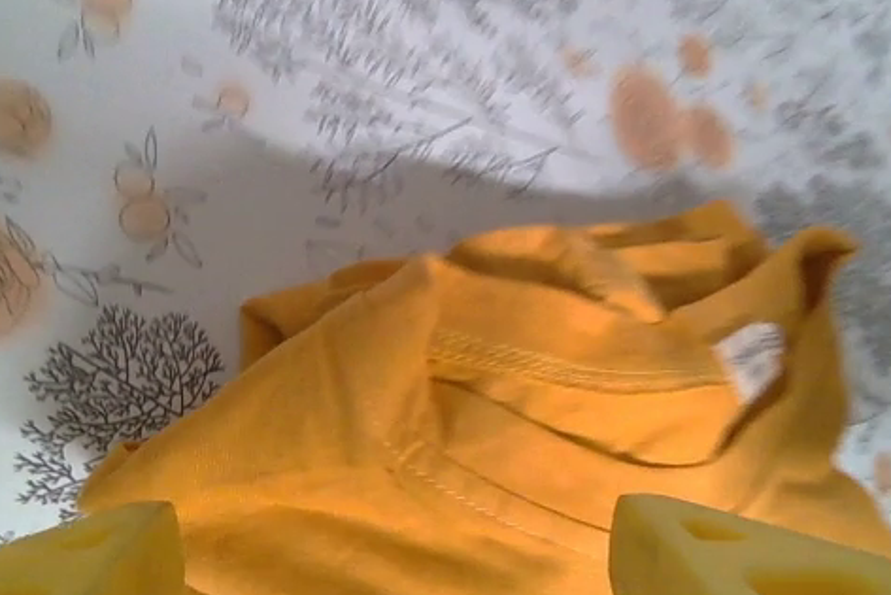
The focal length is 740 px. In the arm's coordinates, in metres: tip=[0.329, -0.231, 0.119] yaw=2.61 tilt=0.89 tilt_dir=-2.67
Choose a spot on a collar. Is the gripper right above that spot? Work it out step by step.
Collar: at (584, 374)
Going straight down, the gripper lands at: (225, 507)
Error right in the image ~ 0.076 m
Error up in the image ~ 0.026 m
Image right, in the arm's axes = (cos(yaw), sin(yaw)) = (cos(2.61), sin(2.61)) = (-0.862, 0.507)
Image up, in the arm's axes = (-sin(yaw), cos(yaw)) = (-0.507, -0.862)
Move = error right * image right + error up * image up = 0.076 * (-0.862, 0.507) + 0.026 * (-0.507, -0.862) = (-0.079, 0.016) m
New position = tip + move = (0.329, -0.231) + (-0.079, 0.016) = (0.250, -0.215) m
Distance to move = sqrt((-0.079)**2 + 0.016**2) = 0.081 m
Lined up (within 0.02 m)? 0.081 >= 0.02, so no
